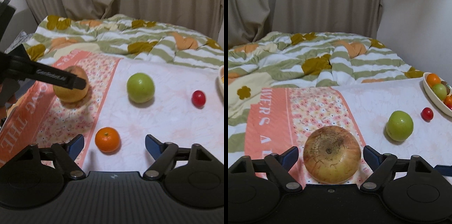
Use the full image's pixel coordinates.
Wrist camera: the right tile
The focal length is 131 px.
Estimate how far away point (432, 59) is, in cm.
70.1
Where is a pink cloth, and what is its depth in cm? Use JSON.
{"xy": [270, 122], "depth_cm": 20.9}
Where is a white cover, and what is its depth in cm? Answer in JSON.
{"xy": [375, 101], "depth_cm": 27.5}
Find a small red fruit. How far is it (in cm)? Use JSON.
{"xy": [427, 114], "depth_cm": 24.9}
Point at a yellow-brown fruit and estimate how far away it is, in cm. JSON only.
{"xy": [331, 154], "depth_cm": 13.1}
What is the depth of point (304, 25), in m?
1.028
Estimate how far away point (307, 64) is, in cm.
62.5
